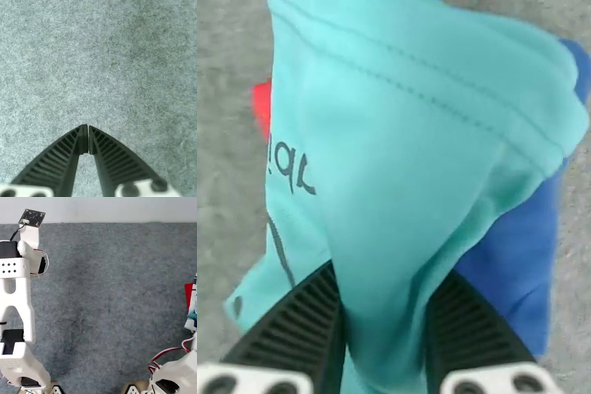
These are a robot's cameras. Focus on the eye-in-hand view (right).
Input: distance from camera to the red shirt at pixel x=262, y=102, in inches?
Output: 9.1 in
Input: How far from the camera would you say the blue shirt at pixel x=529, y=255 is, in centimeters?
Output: 19.1 cm
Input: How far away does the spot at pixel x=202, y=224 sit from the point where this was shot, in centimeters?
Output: 24.9 cm
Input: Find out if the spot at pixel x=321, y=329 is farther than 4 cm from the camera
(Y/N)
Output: Y
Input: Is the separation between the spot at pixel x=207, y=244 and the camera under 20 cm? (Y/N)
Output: N
